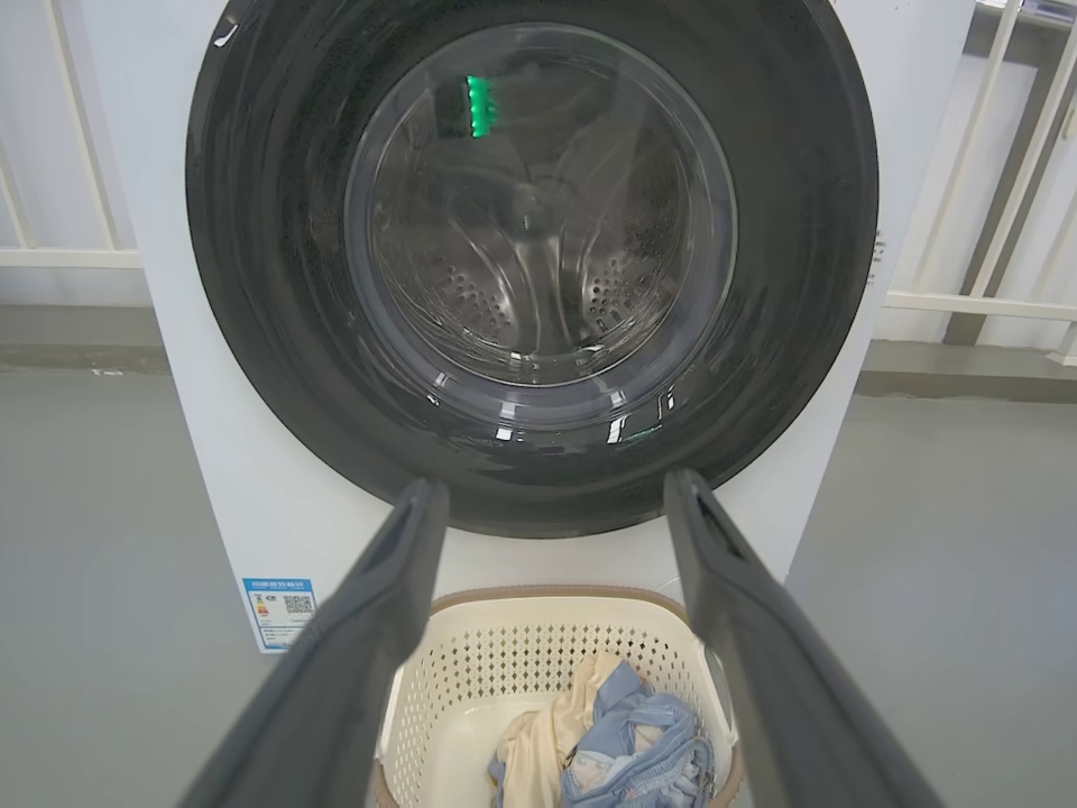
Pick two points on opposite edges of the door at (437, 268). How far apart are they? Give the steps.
True span ≈ 46.2 cm
Endpoints: (199, 268), (868, 268)
Span in pixels = 868 - 199 = 669 px
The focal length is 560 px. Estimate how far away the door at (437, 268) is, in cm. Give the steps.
Distance from the camera = focal length × true span / span in pixels = 560 × 46.2 / 669 = 38.7 cm
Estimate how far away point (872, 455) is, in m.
1.077
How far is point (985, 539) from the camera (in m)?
0.861
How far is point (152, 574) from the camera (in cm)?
66.6
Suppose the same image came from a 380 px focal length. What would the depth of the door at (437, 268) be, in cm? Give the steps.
Distance from the camera = focal length × true span / span in pixels = 380 × 46.2 / 669 = 26.2 cm
